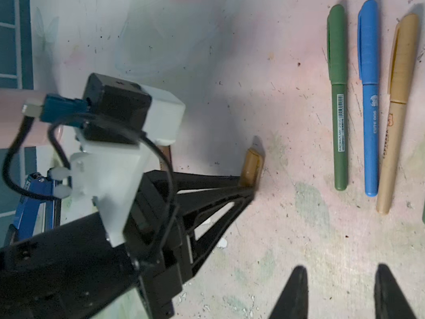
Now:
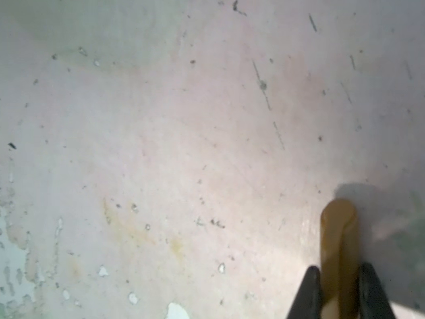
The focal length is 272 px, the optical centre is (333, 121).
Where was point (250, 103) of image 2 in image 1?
[224, 112]
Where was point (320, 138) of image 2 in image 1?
[243, 119]
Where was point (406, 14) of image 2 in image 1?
[259, 76]
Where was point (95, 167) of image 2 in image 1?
[173, 152]
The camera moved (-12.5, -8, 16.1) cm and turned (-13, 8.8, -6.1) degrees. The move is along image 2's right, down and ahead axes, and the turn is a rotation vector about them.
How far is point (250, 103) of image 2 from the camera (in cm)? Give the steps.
Same point in image 1: (224, 112)
Lens distortion: small
Corrected for the turn = (224, 112) rotated by (13, -8.8, 6.1) degrees = (171, 30)
Parallax in x = 171 − 250 = -79 px
Pixels from centre = 171 − 333 = -162 px
Depth = (focal length × move right − pixels from centre × move ahead) ÷ parallax = (272 × (-12.5) − (-162) × 16.1) ÷ (-79) = (-3400 − (-2608.2)) ÷ (-79) = -791.8 ÷ (-79) = 10.0 cm
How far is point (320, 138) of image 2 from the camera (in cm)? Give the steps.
Same point in image 1: (243, 119)
Lens distortion: small
Corrected for the turn = (243, 119) rotated by (13, -8.8, 6.1) degrees = (194, 41)
Parallax in x = 194 − 320 = -126 px
Pixels from centre = 194 − 333 = -139 px
Depth = (focal length × move right − pixels from centre × move ahead) ÷ parallax = (272 × (-12.5) − (-139) × 16.1) ÷ (-126) = (-3400 − (-2237.9)) ÷ (-126) = -1162.1 ÷ (-126) = 9.2 cm
